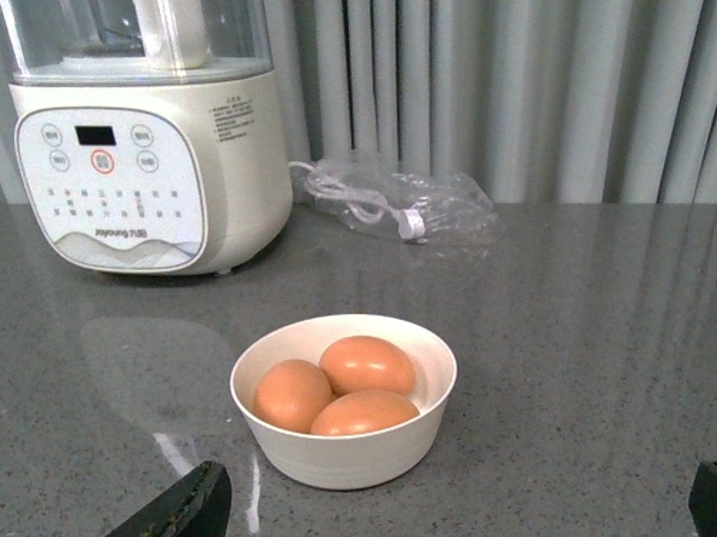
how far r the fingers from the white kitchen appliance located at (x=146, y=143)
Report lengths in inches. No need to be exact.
16
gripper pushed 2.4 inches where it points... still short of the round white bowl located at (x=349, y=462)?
yep
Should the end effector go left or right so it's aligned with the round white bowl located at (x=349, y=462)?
left
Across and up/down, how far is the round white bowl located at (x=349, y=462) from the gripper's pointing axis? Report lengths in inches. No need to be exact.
left: 1 / down: 4
